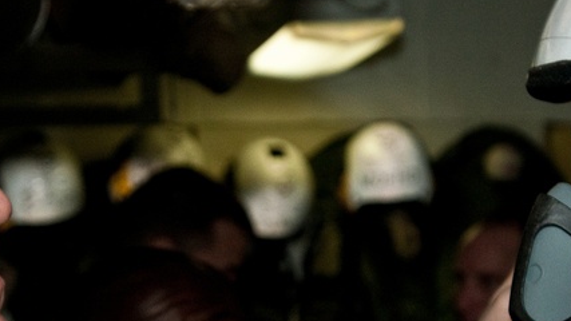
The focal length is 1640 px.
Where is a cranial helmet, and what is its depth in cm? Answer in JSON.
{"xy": [155, 157], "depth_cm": 343.2}
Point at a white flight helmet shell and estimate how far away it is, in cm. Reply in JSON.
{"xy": [274, 186], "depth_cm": 354.3}
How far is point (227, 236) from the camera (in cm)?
249.6
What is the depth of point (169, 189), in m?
2.54
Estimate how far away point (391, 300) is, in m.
3.30
